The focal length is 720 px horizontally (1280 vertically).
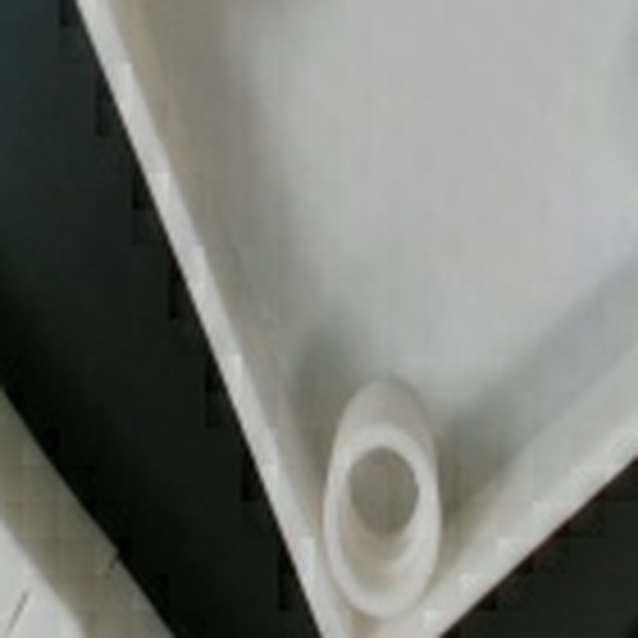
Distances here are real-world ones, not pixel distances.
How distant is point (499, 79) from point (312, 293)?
66 millimetres

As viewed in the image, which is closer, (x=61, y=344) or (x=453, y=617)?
(x=453, y=617)

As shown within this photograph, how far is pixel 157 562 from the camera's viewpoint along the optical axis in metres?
0.238

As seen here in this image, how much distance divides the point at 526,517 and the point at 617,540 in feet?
0.150

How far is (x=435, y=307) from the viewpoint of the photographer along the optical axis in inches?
8.58

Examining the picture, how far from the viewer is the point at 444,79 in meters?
0.209

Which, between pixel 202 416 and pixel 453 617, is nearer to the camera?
pixel 453 617

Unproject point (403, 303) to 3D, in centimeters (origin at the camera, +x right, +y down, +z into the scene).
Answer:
(2.6, -0.3, 21.9)

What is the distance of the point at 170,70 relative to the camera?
0.215 m

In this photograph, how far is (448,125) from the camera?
21.0 cm

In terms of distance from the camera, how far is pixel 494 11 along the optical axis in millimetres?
205

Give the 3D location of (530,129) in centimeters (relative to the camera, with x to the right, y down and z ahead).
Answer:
(6.2, -3.1, 20.8)

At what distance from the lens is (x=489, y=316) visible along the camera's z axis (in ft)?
0.711

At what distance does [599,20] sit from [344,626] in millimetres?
122

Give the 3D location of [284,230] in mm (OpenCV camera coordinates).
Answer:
(-10, -15, 219)

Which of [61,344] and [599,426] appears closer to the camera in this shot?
[599,426]

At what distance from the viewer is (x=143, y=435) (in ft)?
0.763

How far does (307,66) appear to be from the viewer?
8.32 inches

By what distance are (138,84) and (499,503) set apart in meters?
0.122

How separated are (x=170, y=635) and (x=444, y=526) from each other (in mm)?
92

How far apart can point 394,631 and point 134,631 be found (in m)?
0.081
